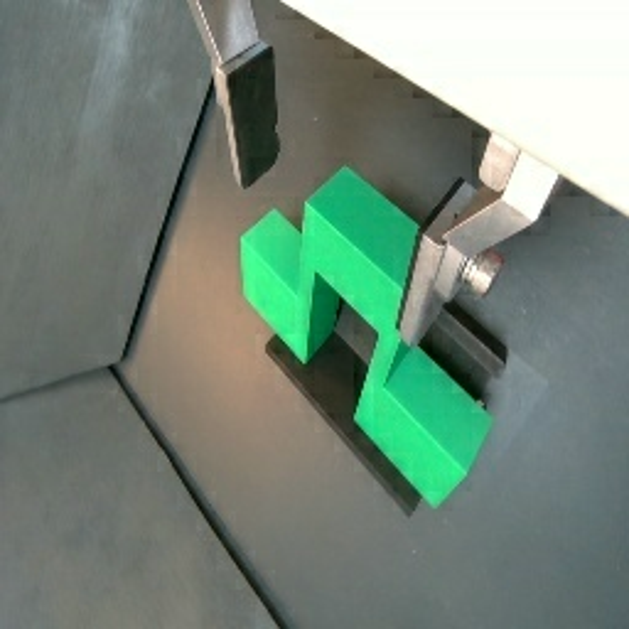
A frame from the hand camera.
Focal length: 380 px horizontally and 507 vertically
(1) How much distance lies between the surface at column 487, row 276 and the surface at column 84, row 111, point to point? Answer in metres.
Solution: 0.321m
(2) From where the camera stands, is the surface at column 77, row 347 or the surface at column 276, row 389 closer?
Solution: the surface at column 276, row 389
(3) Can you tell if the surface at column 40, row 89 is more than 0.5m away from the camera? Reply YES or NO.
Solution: NO
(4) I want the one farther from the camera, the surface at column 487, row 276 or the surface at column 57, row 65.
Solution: the surface at column 57, row 65
